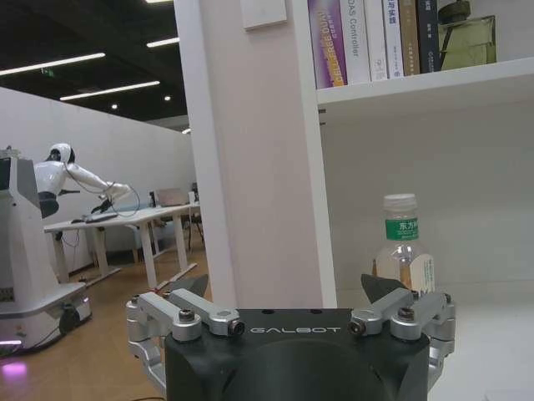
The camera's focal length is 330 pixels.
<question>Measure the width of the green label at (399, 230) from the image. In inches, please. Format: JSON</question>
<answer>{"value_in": 1.0}</answer>
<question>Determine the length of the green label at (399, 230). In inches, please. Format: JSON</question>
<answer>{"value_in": 1.5}</answer>
